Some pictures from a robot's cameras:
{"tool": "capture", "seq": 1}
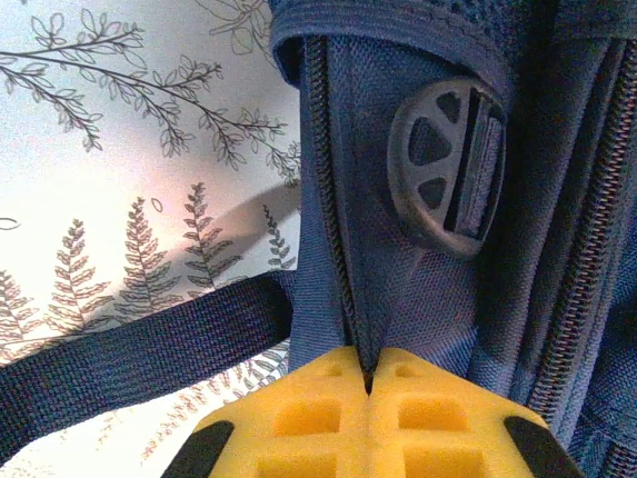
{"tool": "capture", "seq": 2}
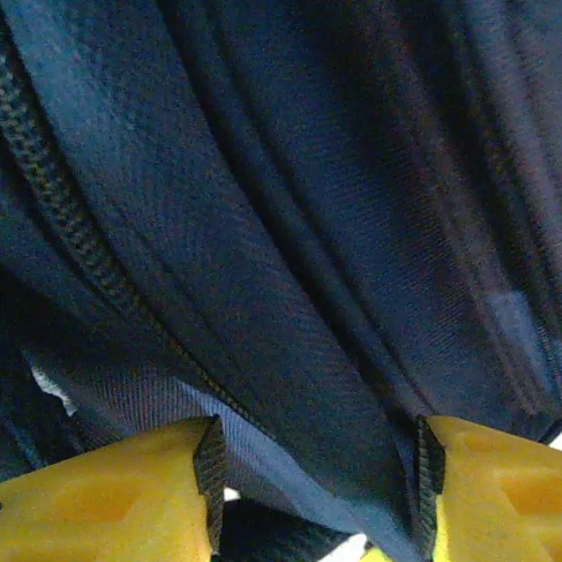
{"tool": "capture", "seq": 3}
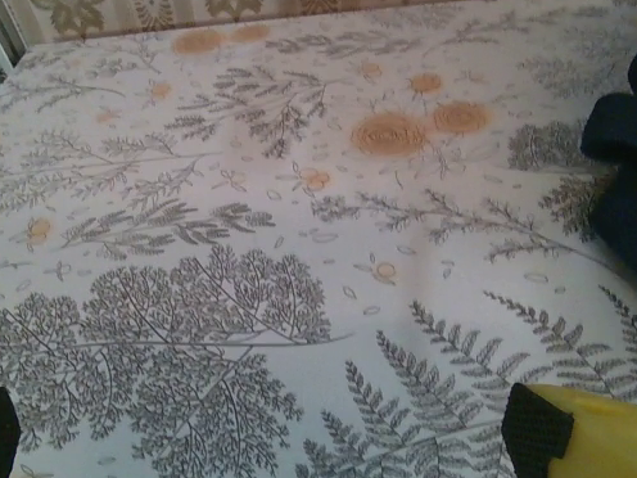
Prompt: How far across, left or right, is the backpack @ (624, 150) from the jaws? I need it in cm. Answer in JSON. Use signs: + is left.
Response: {"left_cm": -14.3}

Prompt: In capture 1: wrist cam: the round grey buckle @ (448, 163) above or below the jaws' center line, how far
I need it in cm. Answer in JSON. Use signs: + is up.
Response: {"up_cm": 4.2}

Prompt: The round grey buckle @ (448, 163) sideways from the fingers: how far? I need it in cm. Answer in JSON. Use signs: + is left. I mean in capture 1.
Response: {"left_cm": -1.6}

